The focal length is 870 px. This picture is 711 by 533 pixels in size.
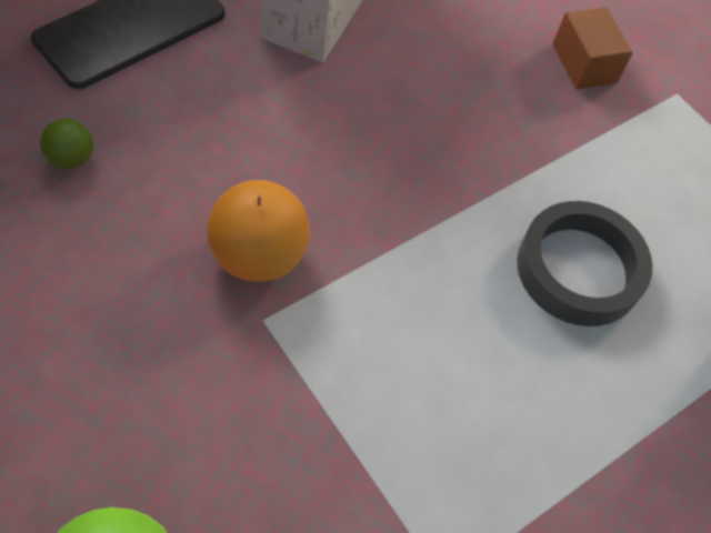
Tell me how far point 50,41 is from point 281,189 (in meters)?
0.276

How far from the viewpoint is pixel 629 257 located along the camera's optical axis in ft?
2.264

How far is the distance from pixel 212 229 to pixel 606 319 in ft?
0.990

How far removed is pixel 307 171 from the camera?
717mm

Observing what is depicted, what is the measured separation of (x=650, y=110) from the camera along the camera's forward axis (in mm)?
791

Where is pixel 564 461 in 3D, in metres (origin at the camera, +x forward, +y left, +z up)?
(0.612, -0.147, -0.137)

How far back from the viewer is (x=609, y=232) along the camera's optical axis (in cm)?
70.1

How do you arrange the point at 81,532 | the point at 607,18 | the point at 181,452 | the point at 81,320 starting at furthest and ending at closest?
1. the point at 607,18
2. the point at 81,320
3. the point at 181,452
4. the point at 81,532

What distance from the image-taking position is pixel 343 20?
2.586ft

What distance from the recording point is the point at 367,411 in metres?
0.615

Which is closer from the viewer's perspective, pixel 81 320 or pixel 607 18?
pixel 81 320

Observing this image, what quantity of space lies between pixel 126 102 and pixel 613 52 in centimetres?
42.4

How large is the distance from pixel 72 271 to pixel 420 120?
0.316m

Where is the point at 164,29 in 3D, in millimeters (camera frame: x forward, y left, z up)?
(769, 168, 209)

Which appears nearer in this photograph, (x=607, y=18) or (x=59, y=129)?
(x=59, y=129)

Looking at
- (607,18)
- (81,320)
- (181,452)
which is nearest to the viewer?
(181,452)

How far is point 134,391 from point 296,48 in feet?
1.132

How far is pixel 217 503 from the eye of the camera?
0.572 metres

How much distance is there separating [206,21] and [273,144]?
0.474 feet

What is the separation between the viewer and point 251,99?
750mm

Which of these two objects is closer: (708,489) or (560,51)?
(708,489)

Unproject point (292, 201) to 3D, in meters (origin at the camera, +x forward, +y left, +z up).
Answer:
(0.626, 0.045, 0.047)

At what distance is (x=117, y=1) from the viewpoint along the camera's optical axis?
2.559ft
